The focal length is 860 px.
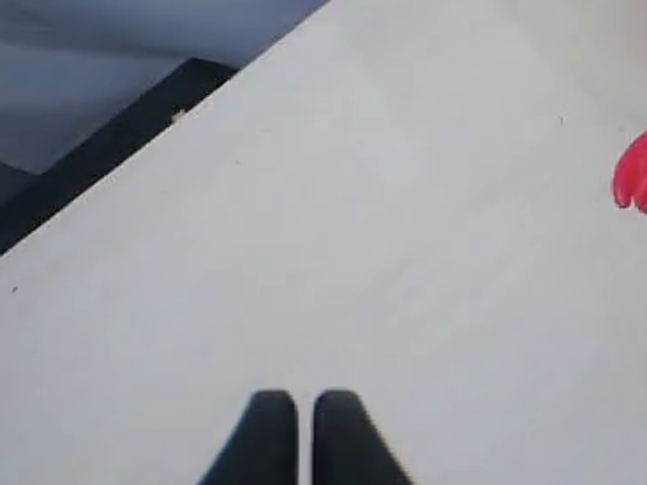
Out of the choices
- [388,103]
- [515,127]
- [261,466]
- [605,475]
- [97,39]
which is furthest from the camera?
[97,39]

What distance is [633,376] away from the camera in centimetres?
30.7

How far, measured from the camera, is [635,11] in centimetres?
27.3

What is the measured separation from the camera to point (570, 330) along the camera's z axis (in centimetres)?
32.6

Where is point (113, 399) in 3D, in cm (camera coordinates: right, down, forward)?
(-10.3, 7.7, 42.5)

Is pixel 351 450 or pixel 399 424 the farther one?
pixel 399 424

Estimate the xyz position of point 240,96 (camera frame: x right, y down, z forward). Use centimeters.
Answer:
(-4.7, -8.3, 48.9)

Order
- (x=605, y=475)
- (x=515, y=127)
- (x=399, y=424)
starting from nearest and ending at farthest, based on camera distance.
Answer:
(x=605, y=475), (x=399, y=424), (x=515, y=127)

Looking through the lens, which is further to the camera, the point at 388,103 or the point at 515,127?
the point at 388,103

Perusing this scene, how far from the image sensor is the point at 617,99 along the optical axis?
1.109ft

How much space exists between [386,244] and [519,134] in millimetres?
74

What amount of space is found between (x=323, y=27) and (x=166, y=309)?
179 millimetres

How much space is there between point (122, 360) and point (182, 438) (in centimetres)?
6.3

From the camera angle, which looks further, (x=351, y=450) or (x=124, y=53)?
(x=124, y=53)

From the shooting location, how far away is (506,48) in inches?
15.98

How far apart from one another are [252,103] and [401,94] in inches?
3.72

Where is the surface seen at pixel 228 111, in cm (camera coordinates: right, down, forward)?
(-5.4, -7.4, 48.7)

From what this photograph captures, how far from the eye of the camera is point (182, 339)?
1.382 feet

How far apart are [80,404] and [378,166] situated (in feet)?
0.624

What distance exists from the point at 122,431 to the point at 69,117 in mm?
484

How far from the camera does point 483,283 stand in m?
0.353

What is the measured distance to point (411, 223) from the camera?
1.264ft

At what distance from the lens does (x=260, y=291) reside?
41.0cm
